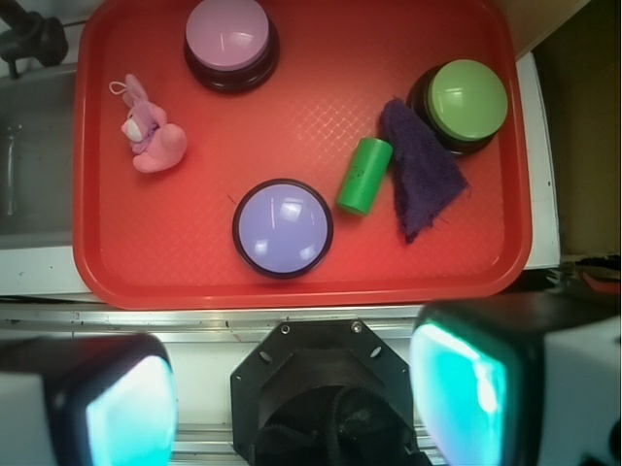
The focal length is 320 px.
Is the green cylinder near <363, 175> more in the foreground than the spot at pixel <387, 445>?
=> No.
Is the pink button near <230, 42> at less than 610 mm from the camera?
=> Yes.
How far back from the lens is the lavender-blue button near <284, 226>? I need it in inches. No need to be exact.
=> 10 in.
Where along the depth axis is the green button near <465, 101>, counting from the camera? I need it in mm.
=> 259 mm.
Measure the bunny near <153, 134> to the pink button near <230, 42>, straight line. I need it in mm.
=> 100 mm.
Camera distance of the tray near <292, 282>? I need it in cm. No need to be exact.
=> 28 cm.
